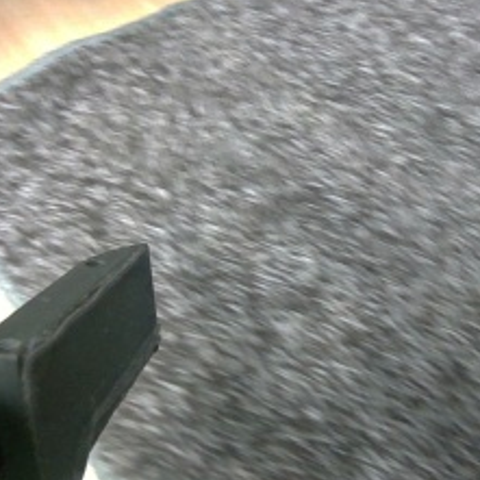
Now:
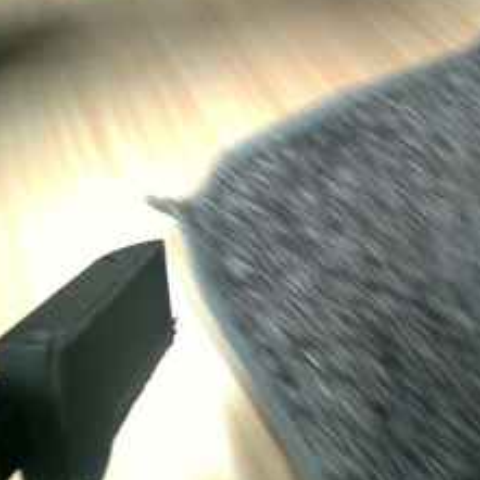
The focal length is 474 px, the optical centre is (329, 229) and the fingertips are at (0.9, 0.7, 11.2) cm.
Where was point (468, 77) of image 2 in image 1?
[192, 16]
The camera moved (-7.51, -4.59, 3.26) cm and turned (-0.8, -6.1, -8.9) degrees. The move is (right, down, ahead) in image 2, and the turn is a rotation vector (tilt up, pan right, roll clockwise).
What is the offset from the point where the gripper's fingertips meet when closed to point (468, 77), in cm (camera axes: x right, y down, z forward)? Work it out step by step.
In image 1: (192, 16)
Lens distortion: small
Corrected for the turn = (192, 16) rotated by (0.8, 6.1, 8.9) degrees = (279, -2)
Parallax in x = 279 - 468 = -189 px
Pixels from centre = 279 - 329 = -50 px
Depth = (focal length · move right - pixels from centre · move ahead) / parallax = (474 · (-7.51) - (-50) · 3.26) / (-189) = (-3559.74 - (-163)) / (-189) = -3396.74 / (-189) = 18.0 cm
Right of the camera = (x - centre x) · depth / focal length = (468 - 329) · 18.0 / 474 = 5.3 cm
Down from the camera = (y - centre y) · depth / focal length = (77 - 229) · 18.0 / 474 = -5.8 cm
From the fingertips = (right, down, depth) - fingertips = (5.3, -5.8, 18.0) - (0.9, 0.7, 11.2) = (4.4, -6.5, 6.8) cm
Between the fingers? no
